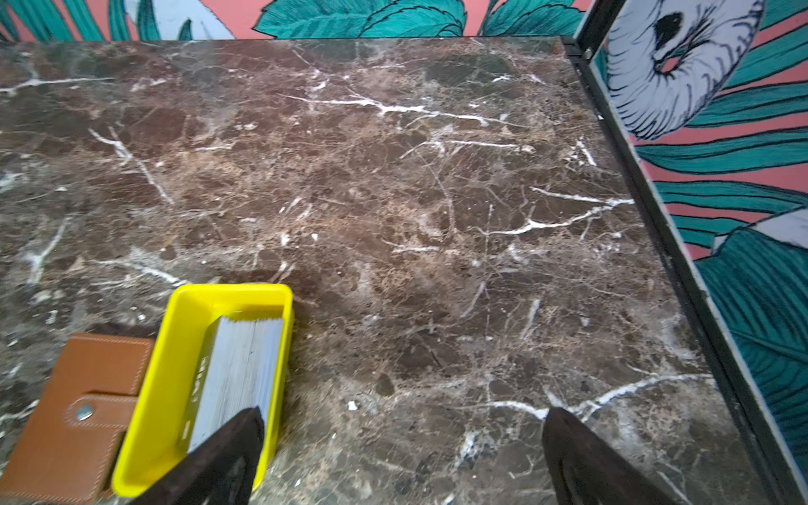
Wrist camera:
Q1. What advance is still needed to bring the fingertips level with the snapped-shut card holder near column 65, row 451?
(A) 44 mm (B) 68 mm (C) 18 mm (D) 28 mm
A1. (B) 68 mm

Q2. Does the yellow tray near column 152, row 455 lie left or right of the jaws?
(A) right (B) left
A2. (B) left

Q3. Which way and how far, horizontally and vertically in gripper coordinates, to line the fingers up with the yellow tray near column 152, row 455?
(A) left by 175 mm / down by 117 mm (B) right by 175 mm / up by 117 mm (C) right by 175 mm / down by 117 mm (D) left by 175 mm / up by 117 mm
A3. (A) left by 175 mm / down by 117 mm

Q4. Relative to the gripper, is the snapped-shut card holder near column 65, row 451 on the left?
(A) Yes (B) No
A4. (A) Yes

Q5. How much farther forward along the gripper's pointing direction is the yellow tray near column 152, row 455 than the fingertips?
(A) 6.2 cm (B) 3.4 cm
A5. (A) 6.2 cm

